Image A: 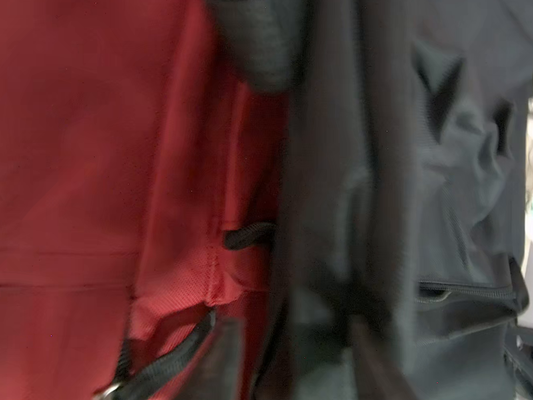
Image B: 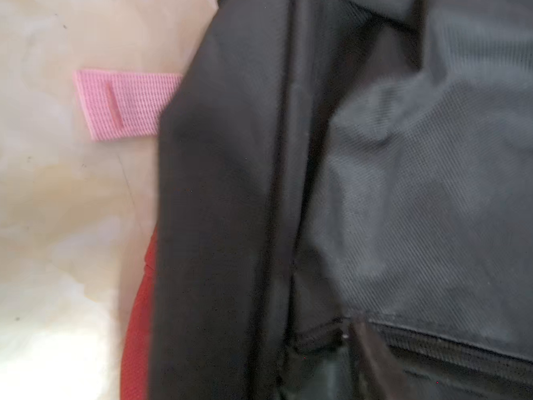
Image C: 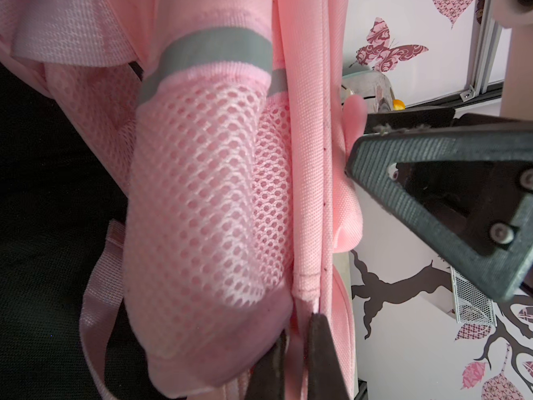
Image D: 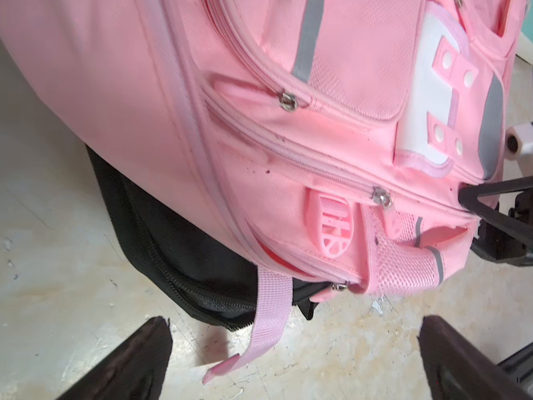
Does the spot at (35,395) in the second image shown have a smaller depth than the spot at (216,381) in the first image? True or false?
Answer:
False
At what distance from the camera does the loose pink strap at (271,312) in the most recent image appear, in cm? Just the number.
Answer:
15.9
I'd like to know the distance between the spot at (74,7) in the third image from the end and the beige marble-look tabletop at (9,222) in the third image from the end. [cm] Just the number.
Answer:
7.8
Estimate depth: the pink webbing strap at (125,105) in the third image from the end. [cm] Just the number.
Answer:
11.9
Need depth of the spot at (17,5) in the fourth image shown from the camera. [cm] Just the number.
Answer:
9.9
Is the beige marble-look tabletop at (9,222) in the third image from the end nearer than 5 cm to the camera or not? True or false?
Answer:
False
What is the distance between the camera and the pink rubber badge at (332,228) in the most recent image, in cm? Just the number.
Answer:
15.3
